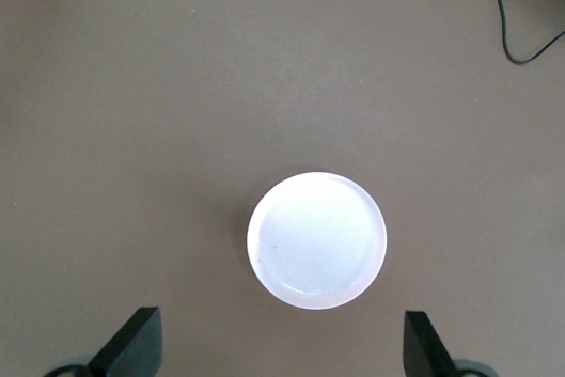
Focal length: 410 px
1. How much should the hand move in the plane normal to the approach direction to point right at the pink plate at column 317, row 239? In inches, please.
0.8 inches right, then 3.2 inches down.
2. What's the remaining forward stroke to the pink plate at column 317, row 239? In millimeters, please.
394 millimeters.
